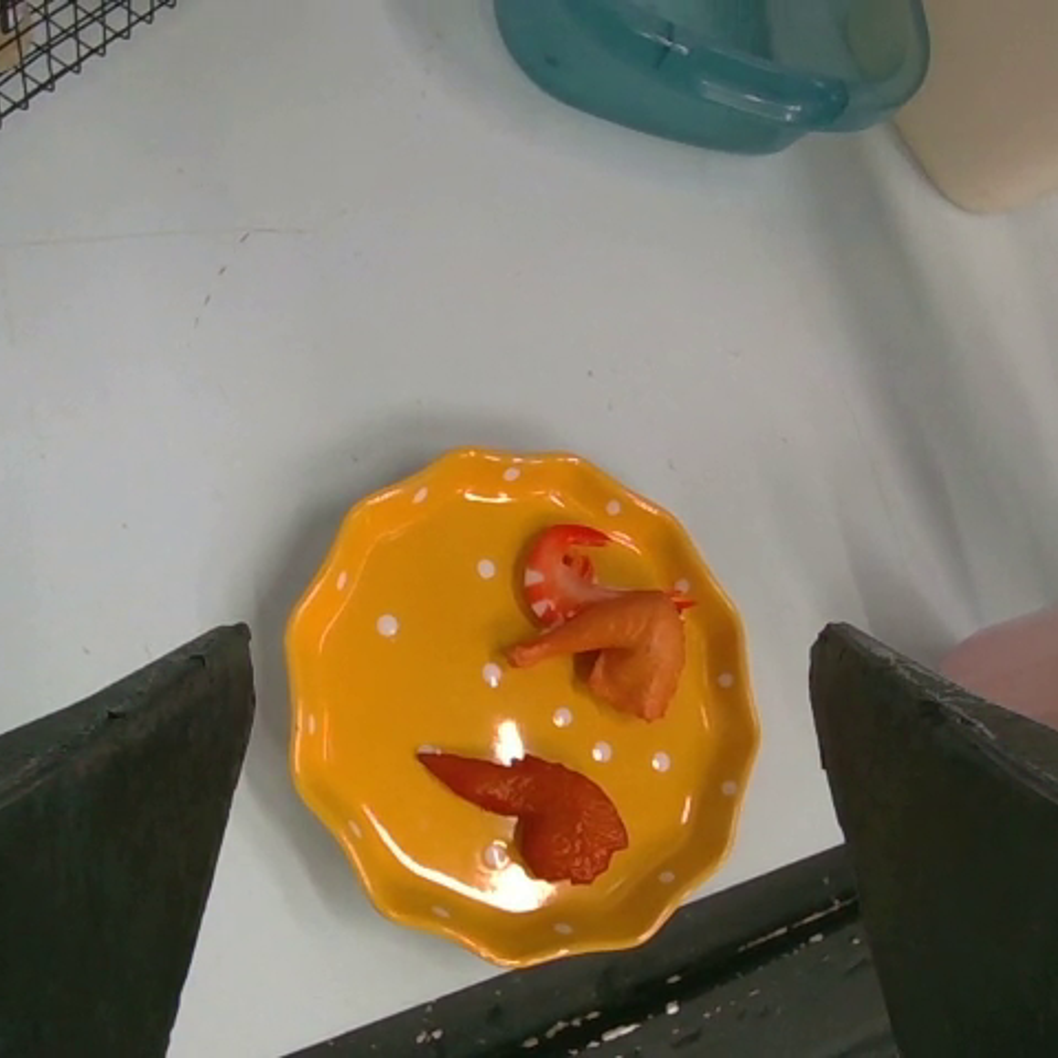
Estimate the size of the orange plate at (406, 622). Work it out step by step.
Physical span ≈ 19.3 cm
Edge pixels: (513, 455), (533, 961)
Span in pixels = √((533 − 513)² + (961 − 455)²) = 506 px
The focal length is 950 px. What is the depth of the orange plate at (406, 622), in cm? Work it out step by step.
Distance from the camera = focal length × physical span / span in pixels = 950 × 19.3 / 506 = 36.2 cm
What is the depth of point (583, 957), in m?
0.367
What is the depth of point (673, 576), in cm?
41.5
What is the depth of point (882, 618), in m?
0.480
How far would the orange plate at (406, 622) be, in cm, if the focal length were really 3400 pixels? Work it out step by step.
Distance from the camera = focal length × physical span / span in pixels = 3400 × 19.3 / 506 = 129.7 cm
